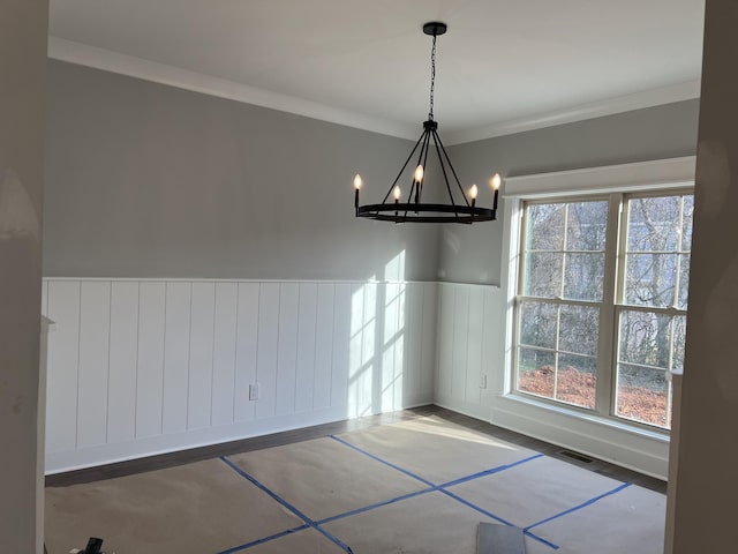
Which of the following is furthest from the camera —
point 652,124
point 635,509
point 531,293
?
point 531,293

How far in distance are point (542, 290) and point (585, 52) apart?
1975 millimetres

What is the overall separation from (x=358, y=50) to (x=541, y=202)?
210cm

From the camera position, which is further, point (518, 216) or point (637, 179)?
point (518, 216)

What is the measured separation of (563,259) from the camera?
434cm

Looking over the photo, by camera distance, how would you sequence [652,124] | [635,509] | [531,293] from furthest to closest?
[531,293], [652,124], [635,509]

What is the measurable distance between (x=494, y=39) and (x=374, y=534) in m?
2.63

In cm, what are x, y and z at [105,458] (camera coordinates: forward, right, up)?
(349, -167, -115)

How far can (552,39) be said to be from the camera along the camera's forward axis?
9.55 ft

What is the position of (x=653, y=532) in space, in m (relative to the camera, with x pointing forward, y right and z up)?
(2.85, 1.48, -1.33)

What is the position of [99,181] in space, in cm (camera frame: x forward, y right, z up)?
(344, -168, 59)

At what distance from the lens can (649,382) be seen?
3.79 metres

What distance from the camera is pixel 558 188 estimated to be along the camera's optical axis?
13.8ft

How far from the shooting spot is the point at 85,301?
11.1 ft

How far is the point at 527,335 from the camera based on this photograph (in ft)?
15.0

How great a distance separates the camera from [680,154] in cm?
355

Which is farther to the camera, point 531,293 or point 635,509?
point 531,293

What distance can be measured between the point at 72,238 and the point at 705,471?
11.2ft

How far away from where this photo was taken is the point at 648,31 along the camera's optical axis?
109 inches

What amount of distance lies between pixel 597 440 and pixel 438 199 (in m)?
2.53

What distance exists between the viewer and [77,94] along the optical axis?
3.34 m

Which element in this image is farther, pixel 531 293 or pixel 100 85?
pixel 531 293

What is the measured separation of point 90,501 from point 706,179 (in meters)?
3.14
